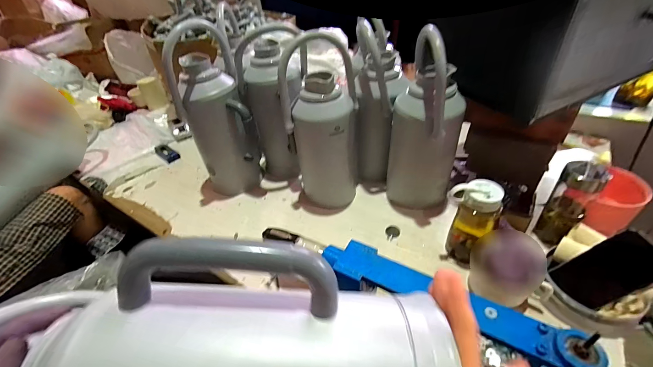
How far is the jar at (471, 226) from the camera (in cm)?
62.1
